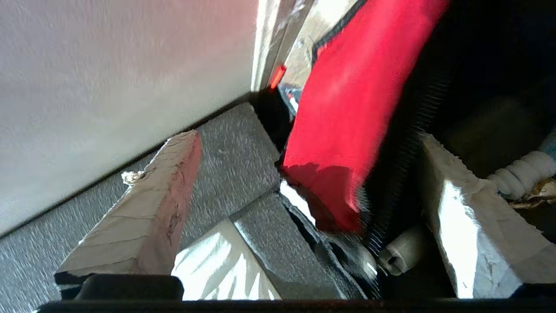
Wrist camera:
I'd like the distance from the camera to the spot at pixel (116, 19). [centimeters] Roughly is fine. 22
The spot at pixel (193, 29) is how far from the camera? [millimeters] 305
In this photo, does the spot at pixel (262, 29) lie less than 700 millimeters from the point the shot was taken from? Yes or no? Yes.
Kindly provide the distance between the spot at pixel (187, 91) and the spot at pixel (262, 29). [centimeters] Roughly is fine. 18
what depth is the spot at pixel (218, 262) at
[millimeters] 795
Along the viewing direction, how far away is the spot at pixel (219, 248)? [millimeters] 796
